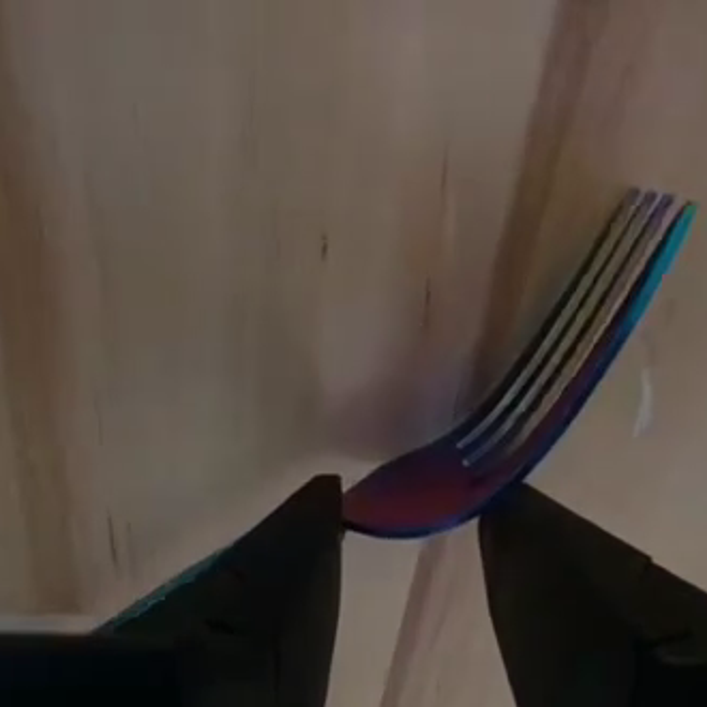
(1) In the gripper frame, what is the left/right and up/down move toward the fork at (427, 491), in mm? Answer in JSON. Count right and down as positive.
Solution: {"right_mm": 0, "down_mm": -6}
